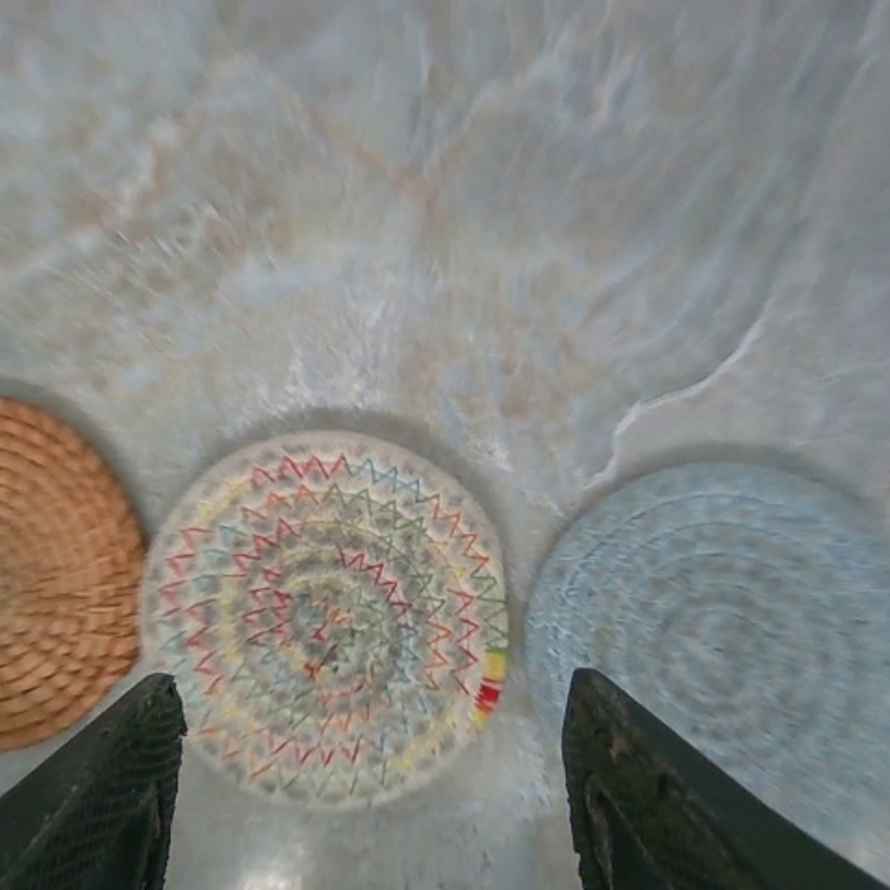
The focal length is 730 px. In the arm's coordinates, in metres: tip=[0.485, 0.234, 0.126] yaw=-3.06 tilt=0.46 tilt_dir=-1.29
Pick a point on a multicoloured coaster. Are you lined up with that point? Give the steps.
Multicoloured coaster: at (330, 616)
Spot straight below the gripper: (410, 572)
Offset right in the picture ≈ -0.022 m
Offset up in the picture ≈ -0.012 m
Picture right, in the arm's axes = (cos(yaw), sin(yaw)) = (cos(-3.06), sin(-3.06)) = (-0.997, -0.082)
Picture up, in the arm's axes = (-sin(yaw), cos(yaw)) = (0.082, -0.997)
Move = offset right * picture right + offset up * picture up = -0.022 * (-0.997, -0.082) + (-0.012) * (0.082, -0.997) = (0.021, 0.014) m
Goal = tip + move = (0.485, 0.234) + (0.021, 0.014) = (0.506, 0.248) m
Length of the move = sqrt(0.021^2 + 0.014^2) = 0.025 m
Lined up (within 0.02 m)? 0.025 >= 0.02, so no
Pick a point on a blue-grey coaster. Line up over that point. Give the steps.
Blue-grey coaster: at (729, 640)
Spot straight below the gripper: (410, 572)
Offset right in the picture ≈ 0.085 m
Offset up in the picture ≈ -0.018 m
Picture right, in the arm's axes = (cos(yaw), sin(yaw)) = (cos(-3.06), sin(-3.06)) = (-0.997, -0.082)
Picture up, in the arm's axes = (-sin(yaw), cos(yaw)) = (0.082, -0.997)
Move = offset right * picture right + offset up * picture up = 0.085 * (-0.997, -0.082) + (-0.018) * (0.082, -0.997) = (-0.086, 0.011) m
Goal = tip + move = (0.485, 0.234) + (-0.086, 0.011) = (0.399, 0.245) m
Length of the move = sqrt((-0.086)^2 + 0.011^2) = 0.087 m
Lined up before the move (within 0.02 m)? 0.087 >= 0.02, so no
